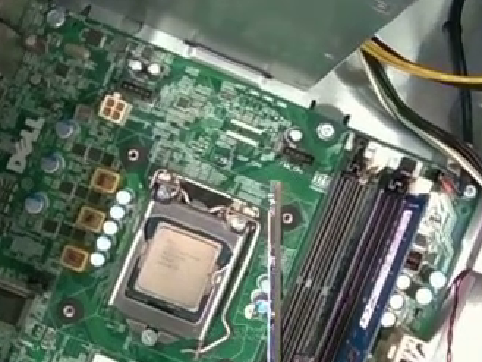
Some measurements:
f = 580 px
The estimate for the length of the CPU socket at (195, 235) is 7.0 centimetres.
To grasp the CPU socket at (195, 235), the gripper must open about 4.9 centimetres.
